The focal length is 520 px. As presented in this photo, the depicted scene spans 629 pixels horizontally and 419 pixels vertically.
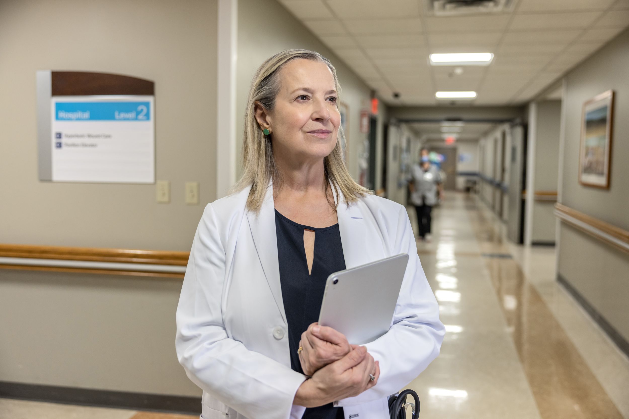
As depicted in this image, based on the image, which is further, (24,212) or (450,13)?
(450,13)

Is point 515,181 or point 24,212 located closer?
point 24,212

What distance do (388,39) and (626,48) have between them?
2026 mm

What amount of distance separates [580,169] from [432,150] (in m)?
26.3

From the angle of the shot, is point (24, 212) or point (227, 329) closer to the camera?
point (227, 329)

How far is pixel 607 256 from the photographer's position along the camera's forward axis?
4.77 metres

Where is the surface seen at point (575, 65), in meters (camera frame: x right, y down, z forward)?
(3.07, -1.70, 6.11)

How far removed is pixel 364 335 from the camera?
1.12 m

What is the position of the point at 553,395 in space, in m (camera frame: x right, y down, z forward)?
(1.54, 1.20, 3.35)

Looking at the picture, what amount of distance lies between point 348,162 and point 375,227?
5.16 meters

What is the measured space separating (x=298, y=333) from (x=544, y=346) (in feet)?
12.0

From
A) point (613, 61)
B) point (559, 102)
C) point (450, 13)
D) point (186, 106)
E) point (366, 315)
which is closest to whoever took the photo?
point (366, 315)

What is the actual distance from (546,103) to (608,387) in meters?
6.72

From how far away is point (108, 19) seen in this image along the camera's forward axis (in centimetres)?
303

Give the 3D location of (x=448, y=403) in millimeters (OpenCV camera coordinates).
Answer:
(843, 1215, 3256)

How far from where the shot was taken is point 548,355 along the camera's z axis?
4.04m

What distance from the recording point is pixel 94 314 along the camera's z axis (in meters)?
3.18

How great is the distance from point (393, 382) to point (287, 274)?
13.2 inches

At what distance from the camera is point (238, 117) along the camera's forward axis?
10.0ft

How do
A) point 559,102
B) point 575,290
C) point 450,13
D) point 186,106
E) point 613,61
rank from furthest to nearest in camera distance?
point 559,102
point 575,290
point 613,61
point 450,13
point 186,106

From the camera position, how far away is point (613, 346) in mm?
4301

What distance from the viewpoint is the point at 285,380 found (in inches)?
43.0

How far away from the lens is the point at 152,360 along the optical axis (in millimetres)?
3148
